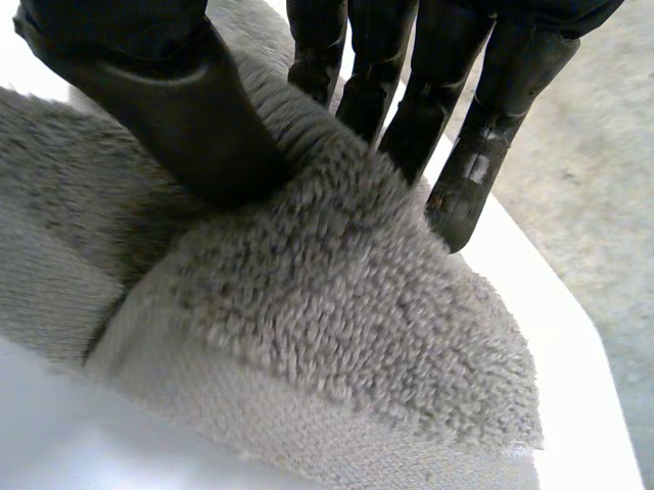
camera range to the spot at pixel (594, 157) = 0.605 m
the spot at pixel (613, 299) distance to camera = 0.649 m
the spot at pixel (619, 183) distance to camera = 0.600 m
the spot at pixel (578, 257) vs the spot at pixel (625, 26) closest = the spot at pixel (625, 26)
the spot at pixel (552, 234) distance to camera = 0.662 m
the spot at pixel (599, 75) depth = 0.574 m
